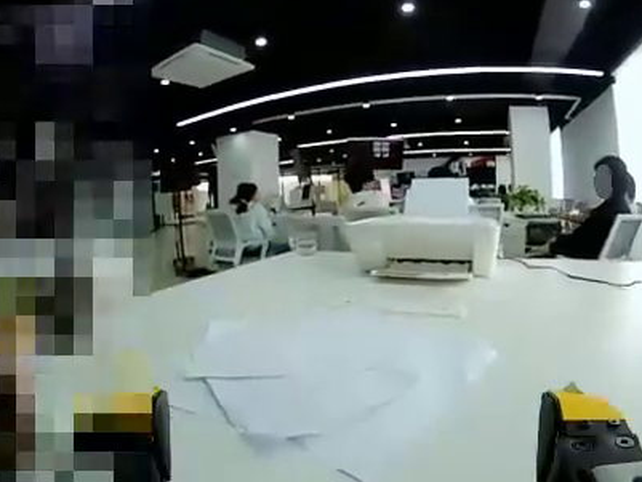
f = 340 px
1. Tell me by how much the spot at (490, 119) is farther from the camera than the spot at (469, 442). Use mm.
5043
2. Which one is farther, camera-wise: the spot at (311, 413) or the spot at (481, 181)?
spot at (481, 181)
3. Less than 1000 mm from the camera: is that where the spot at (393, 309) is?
yep
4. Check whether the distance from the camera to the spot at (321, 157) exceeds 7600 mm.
nope
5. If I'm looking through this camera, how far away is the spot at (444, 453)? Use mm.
235
